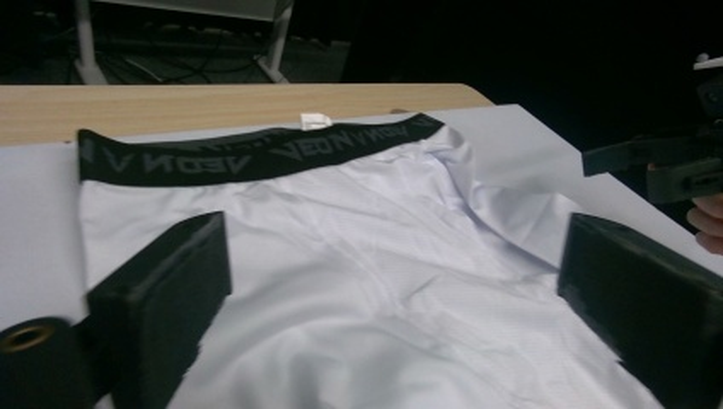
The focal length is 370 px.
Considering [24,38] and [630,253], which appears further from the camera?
[24,38]

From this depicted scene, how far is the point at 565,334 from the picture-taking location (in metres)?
0.257

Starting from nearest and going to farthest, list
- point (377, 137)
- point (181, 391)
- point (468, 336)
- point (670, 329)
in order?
point (670, 329) < point (181, 391) < point (468, 336) < point (377, 137)

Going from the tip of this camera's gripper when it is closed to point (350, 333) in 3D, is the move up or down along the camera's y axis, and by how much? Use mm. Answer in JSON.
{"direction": "down", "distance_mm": 64}

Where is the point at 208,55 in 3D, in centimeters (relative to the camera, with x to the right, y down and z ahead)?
(-73.4, -71.8, 176.8)

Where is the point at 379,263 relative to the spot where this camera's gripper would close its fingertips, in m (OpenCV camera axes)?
(0.002, 0.032, 0.136)

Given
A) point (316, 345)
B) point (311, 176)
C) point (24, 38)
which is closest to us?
point (316, 345)

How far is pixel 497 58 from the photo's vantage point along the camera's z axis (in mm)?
1030

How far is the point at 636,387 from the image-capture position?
247mm

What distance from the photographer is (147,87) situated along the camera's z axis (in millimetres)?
326

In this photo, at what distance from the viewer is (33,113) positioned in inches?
10.28

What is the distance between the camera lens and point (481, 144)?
451mm

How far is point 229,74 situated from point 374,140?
5.324 ft

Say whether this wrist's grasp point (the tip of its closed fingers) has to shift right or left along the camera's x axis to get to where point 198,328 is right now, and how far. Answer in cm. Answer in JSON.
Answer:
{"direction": "left", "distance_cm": 4.1}

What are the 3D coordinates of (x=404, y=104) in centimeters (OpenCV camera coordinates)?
(5.7, -13.3, 49.1)

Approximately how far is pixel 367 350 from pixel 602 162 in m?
0.276

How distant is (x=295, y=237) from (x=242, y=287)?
49mm

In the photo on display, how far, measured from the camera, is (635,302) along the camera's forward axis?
74 millimetres

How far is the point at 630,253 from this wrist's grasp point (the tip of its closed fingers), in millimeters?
59

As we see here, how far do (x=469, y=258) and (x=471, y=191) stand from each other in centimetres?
8.7

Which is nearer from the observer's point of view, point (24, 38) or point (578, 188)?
point (578, 188)

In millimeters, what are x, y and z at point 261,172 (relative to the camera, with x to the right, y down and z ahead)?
(-71, -23, 265)

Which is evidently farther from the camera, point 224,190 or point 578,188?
point 578,188

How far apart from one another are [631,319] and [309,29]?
2.456 meters

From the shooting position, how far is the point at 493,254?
30.0 centimetres

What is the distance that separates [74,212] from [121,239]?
0.101 feet

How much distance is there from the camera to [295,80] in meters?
1.942
